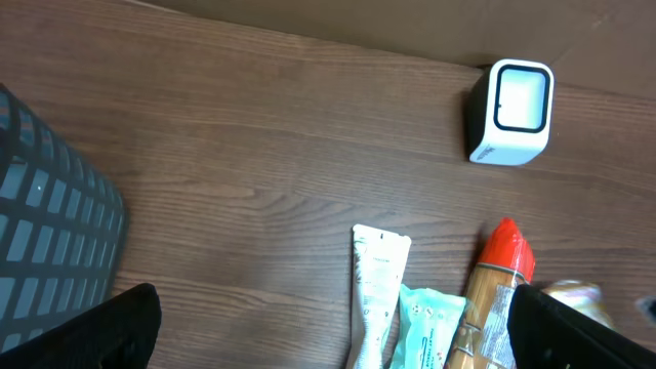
### Check whether the distance from the camera to the spot at (x=256, y=25) exceeds 200 millimetres. (yes/no)
Yes

### Quick one: depth of the spot at (x=467, y=297)? Give it in mm. Digits only.
411

### Seen from the camera, which is farther off, the spot at (x=435, y=220) or the spot at (x=492, y=352)?
spot at (x=435, y=220)

### What's the distance between the spot at (x=570, y=257) and the spot at (x=256, y=25)? Give it in mm. Digits only.
567

### What's the z-distance of the spot at (x=57, y=276) from the camera? Give it in mm. Digits only.
257

### Looking at this photo, what's the depth of the spot at (x=466, y=135)? Give it in mm. Digits only.
494

### What's the z-distance of the spot at (x=570, y=257) from the camera? Give it in mm. Digits only.
454

### How much is the distance from the spot at (x=435, y=220) to the spot at (x=57, y=276)? Give it in mm. Digits only.
405

